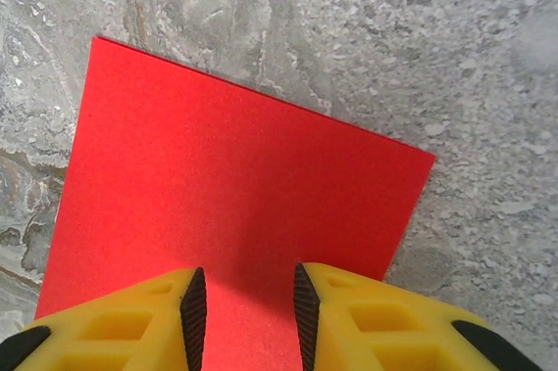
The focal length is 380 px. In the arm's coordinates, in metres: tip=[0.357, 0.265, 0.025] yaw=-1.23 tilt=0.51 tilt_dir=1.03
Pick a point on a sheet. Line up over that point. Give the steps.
Sheet: pixel (225, 167)
Spot straight below the gripper: (259, 271)
Offset right in the image ≈ -0.008 m
Offset up in the image ≈ 0.027 m
Image right, in the arm's axes = (cos(yaw), sin(yaw)) = (cos(-1.23), sin(-1.23)) = (0.334, -0.942)
Image up, in the arm's axes = (-sin(yaw), cos(yaw)) = (0.942, 0.334)
Move = offset right * image right + offset up * image up = -0.008 * (0.334, -0.942) + 0.027 * (0.942, 0.334) = (0.023, 0.017) m
New position = tip + move = (0.357, 0.265) + (0.023, 0.017) = (0.380, 0.282) m
Length of the move = sqrt(0.023^2 + 0.017^2) = 0.029 m
Already lined up (within 0.02 m)? 0.029 >= 0.02, so no
